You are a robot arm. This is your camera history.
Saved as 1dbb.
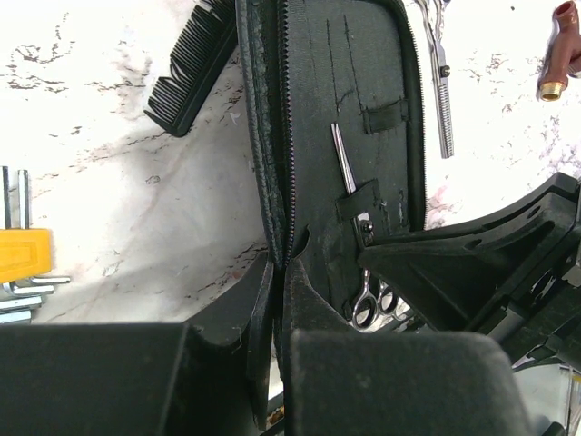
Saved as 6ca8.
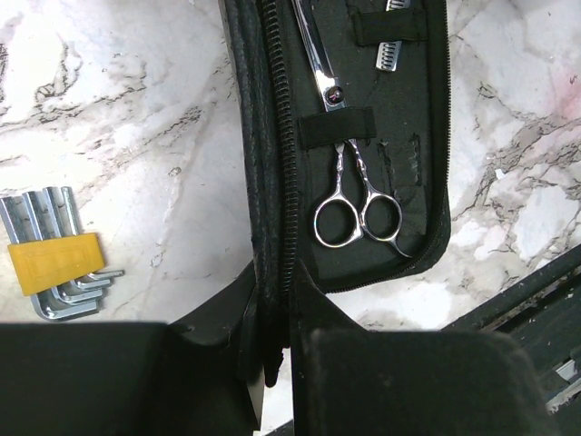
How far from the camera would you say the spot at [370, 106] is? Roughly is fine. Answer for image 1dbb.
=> around 9 in
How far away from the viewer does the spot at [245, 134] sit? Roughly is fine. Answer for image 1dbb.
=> around 7 in
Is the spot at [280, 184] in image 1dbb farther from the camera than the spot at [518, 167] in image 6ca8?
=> no
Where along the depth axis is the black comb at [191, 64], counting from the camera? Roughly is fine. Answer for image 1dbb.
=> around 6 in
